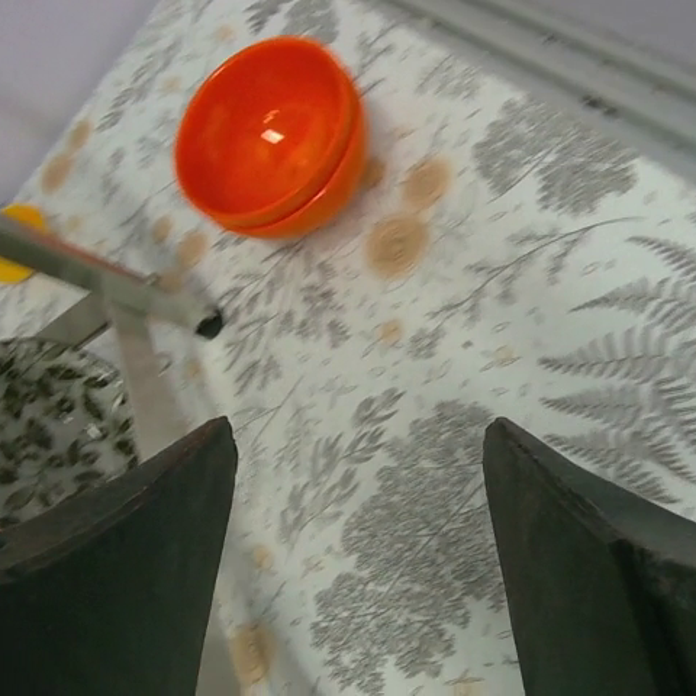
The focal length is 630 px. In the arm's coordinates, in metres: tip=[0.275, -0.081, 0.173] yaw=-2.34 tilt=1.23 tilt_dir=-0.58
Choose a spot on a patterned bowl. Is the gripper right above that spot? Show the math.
Patterned bowl: at (28, 419)
Going straight down, the gripper lands at: (527, 491)
Gap right in the image ~ -0.261 m
Gap up in the image ~ 0.045 m
Image right, in the arm's axes = (cos(yaw), sin(yaw)) = (cos(-2.34), sin(-2.34)) = (-0.696, -0.718)
Image up, in the arm's axes = (-sin(yaw), cos(yaw)) = (0.718, -0.696)
Move = gap right * image right + gap up * image up = -0.261 * (-0.696, -0.718) + 0.045 * (0.718, -0.696) = (0.214, 0.156) m
Goal = tip + move = (0.275, -0.081) + (0.214, 0.156) = (0.489, 0.075) m
Distance to move = sqrt(0.214**2 + 0.156**2) = 0.265 m
Lined up (within 0.02 m)? 0.265 >= 0.02, so no
